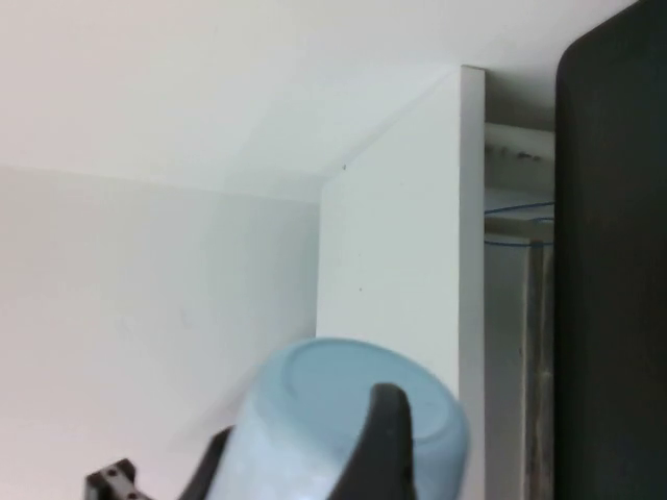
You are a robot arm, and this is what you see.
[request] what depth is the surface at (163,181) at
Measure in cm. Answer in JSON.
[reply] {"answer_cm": 114.0}
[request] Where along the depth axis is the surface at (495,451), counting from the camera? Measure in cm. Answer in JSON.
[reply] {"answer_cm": 80.9}
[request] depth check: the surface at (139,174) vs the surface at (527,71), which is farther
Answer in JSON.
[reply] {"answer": "surface at (139,174)"}
